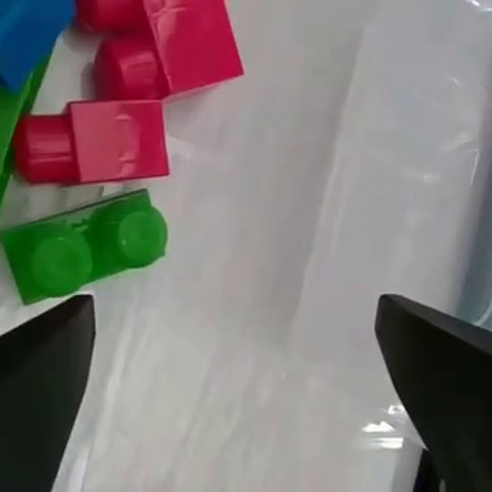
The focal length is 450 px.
To place the red two-stud block at (99,144) at the blue block at (0,33), which direction across the image would it travel, left or right?
Answer:
left
To head to the green block at (74,248), should the red two-stud block at (99,144) move down or up in the image?
Answer:
down
Ignoring left and right, is the red two-stud block at (99,144) up or down from the blue block at (0,33) in the picture?
Answer:
down
Say left or right: where is the gripper relative to the green block at (74,248) in the picture?
Answer:
right
